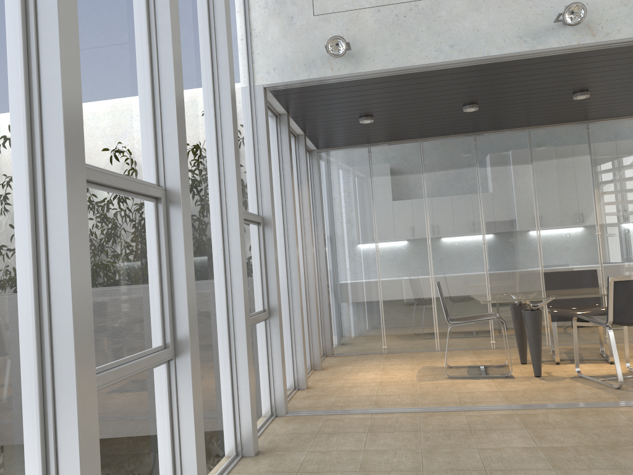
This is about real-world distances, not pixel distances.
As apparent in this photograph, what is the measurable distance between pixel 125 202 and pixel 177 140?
48 centimetres

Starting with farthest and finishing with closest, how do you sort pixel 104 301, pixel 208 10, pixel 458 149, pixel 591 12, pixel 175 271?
pixel 458 149, pixel 591 12, pixel 208 10, pixel 175 271, pixel 104 301

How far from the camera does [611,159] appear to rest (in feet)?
21.8

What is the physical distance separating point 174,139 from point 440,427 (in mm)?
2640

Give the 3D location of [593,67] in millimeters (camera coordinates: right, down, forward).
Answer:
(2352, -1448, 4661)

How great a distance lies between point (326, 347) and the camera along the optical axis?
23.3 ft

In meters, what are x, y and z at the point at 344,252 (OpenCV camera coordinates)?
(0.36, 0.19, 7.14)

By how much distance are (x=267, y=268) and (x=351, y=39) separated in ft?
6.47

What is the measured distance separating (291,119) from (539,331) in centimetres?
317

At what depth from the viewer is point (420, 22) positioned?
4.33 m

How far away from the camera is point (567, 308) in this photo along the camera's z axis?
6057mm

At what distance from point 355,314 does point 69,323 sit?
5.54 metres

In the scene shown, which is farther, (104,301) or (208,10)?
(208,10)

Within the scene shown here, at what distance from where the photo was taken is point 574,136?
22.0 ft

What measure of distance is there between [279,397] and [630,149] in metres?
5.21

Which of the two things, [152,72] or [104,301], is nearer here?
[104,301]

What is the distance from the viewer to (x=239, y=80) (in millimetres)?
4257

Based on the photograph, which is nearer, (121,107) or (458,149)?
(121,107)

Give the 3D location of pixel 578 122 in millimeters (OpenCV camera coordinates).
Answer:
(3202, -1403, 6705)

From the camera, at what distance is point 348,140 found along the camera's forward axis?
6.79m

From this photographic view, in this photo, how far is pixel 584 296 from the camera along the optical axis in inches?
195

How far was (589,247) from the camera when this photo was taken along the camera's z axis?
663 cm

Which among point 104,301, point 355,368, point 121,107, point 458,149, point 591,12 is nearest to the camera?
point 104,301
